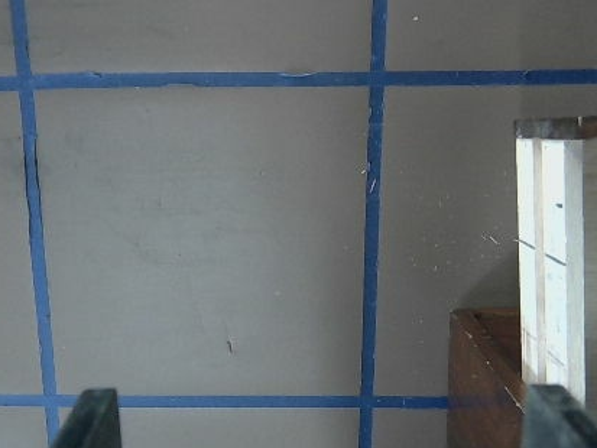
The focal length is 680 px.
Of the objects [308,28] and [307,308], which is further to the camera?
[307,308]

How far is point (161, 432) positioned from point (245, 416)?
65 mm

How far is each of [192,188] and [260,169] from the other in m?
0.049

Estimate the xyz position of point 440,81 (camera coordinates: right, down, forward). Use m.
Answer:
(0.094, -0.095, 0.456)

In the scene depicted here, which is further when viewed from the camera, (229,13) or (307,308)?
(307,308)

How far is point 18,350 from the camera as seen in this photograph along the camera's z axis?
19.33 inches

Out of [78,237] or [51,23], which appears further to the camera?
[78,237]

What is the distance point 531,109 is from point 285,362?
24.6 cm

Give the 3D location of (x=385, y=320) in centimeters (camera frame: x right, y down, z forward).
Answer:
(6.2, 7.0, 49.1)

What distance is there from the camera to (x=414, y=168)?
18.43 inches

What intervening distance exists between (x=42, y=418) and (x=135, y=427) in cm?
7.0

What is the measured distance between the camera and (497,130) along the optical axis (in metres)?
0.464

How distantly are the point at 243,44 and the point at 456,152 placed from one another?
0.161 metres

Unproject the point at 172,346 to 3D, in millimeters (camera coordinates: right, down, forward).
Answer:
(-92, 90, 492)

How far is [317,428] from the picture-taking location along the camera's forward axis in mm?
508

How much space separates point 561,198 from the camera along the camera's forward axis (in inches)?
11.94

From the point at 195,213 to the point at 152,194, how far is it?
0.108ft

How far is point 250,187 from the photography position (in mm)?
469

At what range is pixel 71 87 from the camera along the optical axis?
1.483 feet

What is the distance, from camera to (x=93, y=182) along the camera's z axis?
18.34 inches

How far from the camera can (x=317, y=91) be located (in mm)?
456
